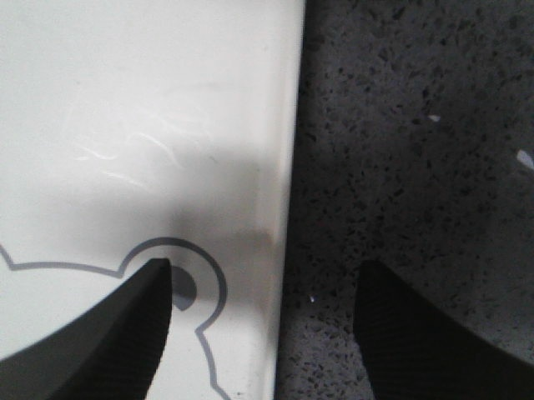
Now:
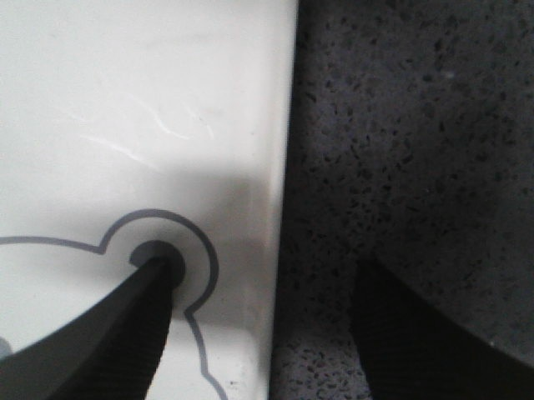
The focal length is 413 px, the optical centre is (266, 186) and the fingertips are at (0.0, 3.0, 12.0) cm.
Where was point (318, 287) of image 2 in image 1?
[318, 307]
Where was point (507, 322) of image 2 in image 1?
[489, 338]
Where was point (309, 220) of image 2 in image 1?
[309, 246]
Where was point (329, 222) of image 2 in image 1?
[327, 247]
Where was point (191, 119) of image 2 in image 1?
[204, 157]
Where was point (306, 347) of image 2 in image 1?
[307, 359]
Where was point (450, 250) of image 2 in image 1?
[437, 274]
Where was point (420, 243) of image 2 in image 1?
[411, 267]
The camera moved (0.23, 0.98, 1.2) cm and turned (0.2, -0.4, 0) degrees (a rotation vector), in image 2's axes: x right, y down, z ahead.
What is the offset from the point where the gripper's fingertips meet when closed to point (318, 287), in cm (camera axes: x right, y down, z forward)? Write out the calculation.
Same point in image 1: (318, 307)
Lens distortion: small
Corrected for the turn = (318, 307) rotated by (-0.2, 0.4, 0) degrees = (321, 309)
Parallax in y = 309 - 287 = 22 px
Pixels from centre = 309 - 186 = 123 px
Depth = (focal length * move down - pixels from centre * move ahead) / parallax = (413 * 0.98 - 123 * 1.2) / 22 = (404.74 - 147.6) / 22 = 257.14 / 22 = 11.7 cm
Right of the camera = (x - centre x) * depth / focal length = (318 - 266) * 11.7 / 413 = 1.5 cm
Down from the camera = (y - centre y) * depth / focal length = (287 - 186) * 11.7 / 413 = 2.9 cm
From the fingertips = (right, down, depth) - fingertips = (1.5, 2.9, 11.7) - (0.0, 3.0, 12.0) = (1.5, -0.1, -0.3) cm
Would the fingertips close on that exact spot? yes
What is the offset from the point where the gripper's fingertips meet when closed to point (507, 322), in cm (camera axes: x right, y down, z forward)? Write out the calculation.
Same point in image 1: (489, 338)
Lens distortion: small
Corrected for the turn = (489, 338) rotated by (-0.2, 0.4, 0) degrees = (493, 340)
Parallax in y = 340 - 322 = 18 px
Pixels from centre = 340 - 186 = 154 px
Depth = (focal length * move down - pixels from centre * move ahead) / parallax = (413 * 0.98 - 154 * 1.2) / 18 = (404.74 - 184.8) / 18 = 219.94 / 18 = 12.2 cm
Right of the camera = (x - centre x) * depth / focal length = (507 - 266) * 12.2 / 413 = 7.1 cm
Down from the camera = (y - centre y) * depth / focal length = (322 - 186) * 12.2 / 413 = 4.0 cm
From the fingertips = (right, down, depth) - fingertips = (7.1, 4.0, 12.2) - (0.0, 3.0, 12.0) = (7.1, 1.0, 0.2) cm
Would the fingertips close on that exact spot? no
